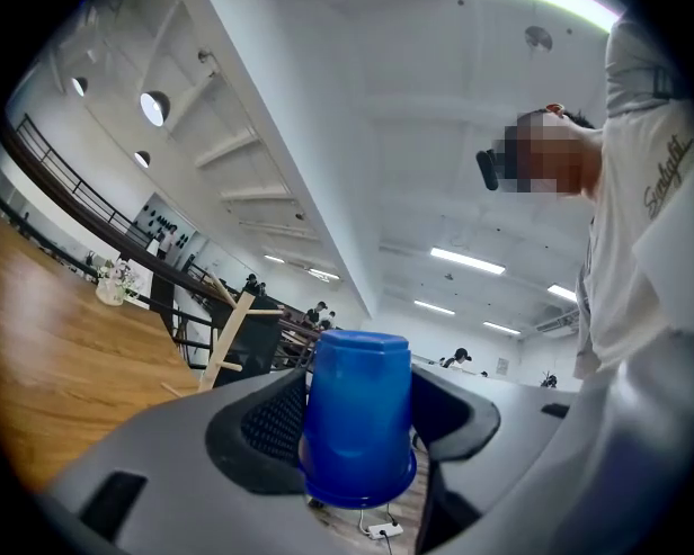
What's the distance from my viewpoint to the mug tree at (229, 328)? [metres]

0.23 m

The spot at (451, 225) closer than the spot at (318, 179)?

No

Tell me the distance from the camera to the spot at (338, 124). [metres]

1.55 m

